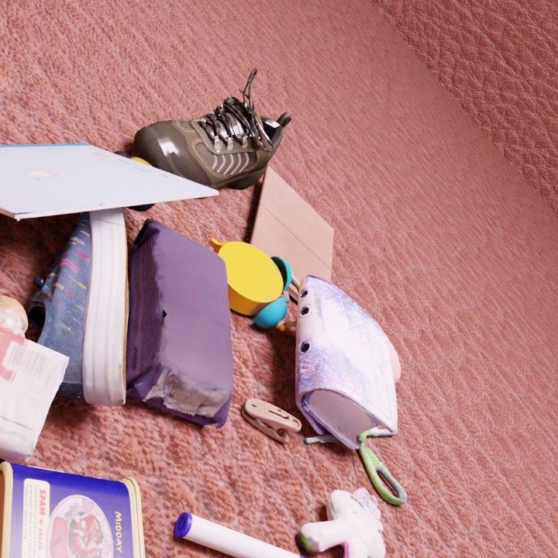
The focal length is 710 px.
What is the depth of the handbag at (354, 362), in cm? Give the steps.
Endpoints: (350, 297), (344, 446)
Real size ≈ 16.0 cm
Apparent size = √((350 - 344)² + (446 - 297)²) = 149 px
Distance = focal length × real size / apparent size = 710 × 16.0 / 149 = 76.2 cm
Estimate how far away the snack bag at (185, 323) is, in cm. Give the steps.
Endpoints: (183, 234), (179, 416)
Real size ≈ 17.0 cm
Apparent size = √((183 - 179)² + (416 - 234)²) = 182 px
Distance = focal length × real size / apparent size = 710 × 17.0 / 182 = 66.3 cm
